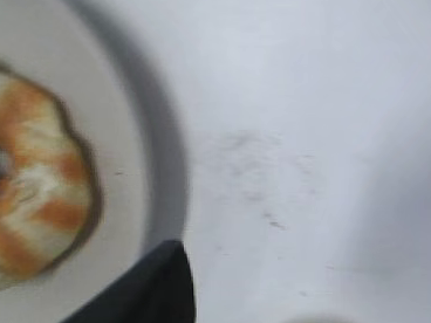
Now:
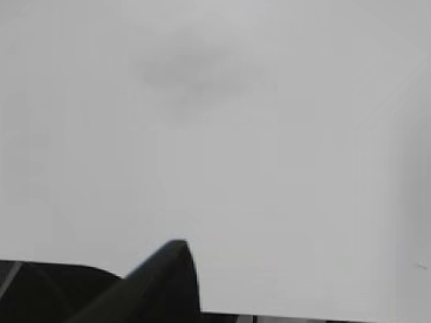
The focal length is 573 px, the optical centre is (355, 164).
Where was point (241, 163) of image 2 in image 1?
out of view
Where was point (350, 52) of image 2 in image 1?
out of view
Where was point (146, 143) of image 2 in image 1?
out of view
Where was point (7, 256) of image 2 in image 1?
out of view
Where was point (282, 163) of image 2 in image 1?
out of view
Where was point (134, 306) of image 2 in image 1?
on the gripper
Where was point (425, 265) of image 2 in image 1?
out of view
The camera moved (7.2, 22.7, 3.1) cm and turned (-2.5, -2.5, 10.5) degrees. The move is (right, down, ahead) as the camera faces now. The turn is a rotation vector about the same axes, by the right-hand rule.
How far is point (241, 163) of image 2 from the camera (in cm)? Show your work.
Same point in image 1: out of view, so can't triangulate
Estimated depth ~ 30.1 cm
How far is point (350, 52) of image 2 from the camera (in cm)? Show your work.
Same point in image 1: out of view, so can't triangulate
Estimated depth ~ 28.3 cm
